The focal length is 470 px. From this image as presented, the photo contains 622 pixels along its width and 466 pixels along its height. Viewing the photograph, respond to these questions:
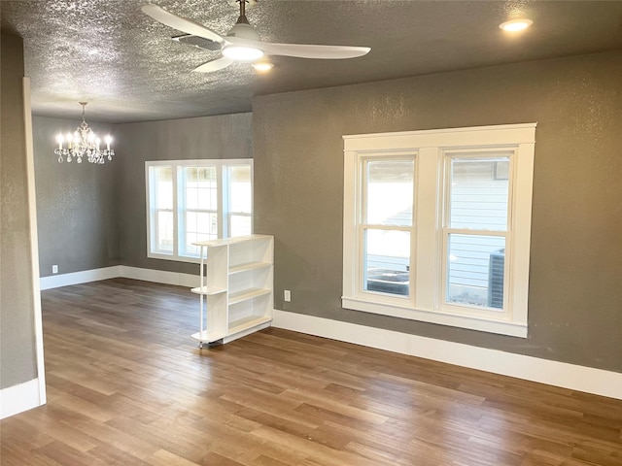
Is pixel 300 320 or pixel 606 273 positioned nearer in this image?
pixel 606 273

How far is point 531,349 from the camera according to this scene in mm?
3920

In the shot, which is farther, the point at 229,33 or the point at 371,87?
the point at 371,87

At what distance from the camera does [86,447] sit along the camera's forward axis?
2898 mm

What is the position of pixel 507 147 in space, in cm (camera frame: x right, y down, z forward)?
(163, -71, 393)

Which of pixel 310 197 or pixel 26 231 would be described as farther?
pixel 310 197

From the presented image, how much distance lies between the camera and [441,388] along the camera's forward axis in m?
3.76

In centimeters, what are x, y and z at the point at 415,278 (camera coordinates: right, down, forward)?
(99, 43, 448)

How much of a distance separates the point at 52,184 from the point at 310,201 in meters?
4.58

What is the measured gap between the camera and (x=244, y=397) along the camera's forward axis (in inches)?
142

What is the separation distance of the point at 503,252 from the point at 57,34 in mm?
3758

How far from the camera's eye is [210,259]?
4.82 meters

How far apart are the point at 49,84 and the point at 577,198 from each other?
198 inches

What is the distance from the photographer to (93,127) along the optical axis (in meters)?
7.78

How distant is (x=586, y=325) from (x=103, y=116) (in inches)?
265

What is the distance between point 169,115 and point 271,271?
3159 mm

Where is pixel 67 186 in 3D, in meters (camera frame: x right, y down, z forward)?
(-3.86, -0.73, 7.52)

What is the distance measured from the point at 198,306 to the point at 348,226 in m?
2.60

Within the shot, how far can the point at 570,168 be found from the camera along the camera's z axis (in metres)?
3.68

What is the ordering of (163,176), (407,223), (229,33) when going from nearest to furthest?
(229,33) → (407,223) → (163,176)

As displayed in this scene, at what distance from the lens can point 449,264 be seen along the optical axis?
171 inches

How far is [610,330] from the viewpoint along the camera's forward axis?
11.8ft

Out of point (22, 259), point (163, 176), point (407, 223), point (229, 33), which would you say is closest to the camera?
point (229, 33)
